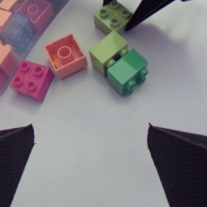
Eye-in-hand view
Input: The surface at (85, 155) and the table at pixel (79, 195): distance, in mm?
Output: 37 mm.
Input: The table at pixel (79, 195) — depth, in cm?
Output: 18.0 cm.
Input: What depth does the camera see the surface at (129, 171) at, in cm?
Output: 18.4 cm.
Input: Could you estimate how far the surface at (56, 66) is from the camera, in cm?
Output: 19.8 cm.
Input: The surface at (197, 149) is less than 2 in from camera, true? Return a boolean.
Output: False
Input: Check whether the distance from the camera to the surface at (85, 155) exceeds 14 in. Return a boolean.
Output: False
